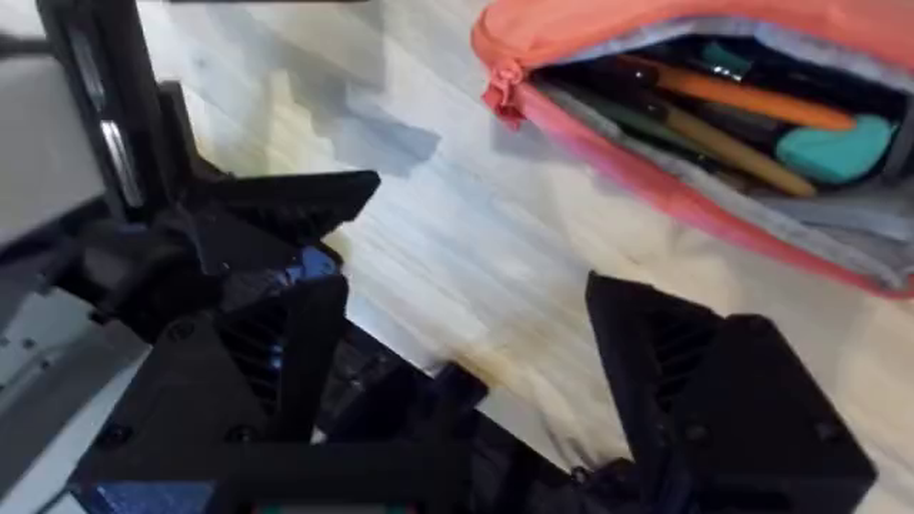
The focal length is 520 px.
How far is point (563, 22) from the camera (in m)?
0.206
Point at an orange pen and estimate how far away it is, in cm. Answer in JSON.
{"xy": [743, 97], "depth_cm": 23.4}
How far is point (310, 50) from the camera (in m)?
0.357
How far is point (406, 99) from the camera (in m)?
0.349
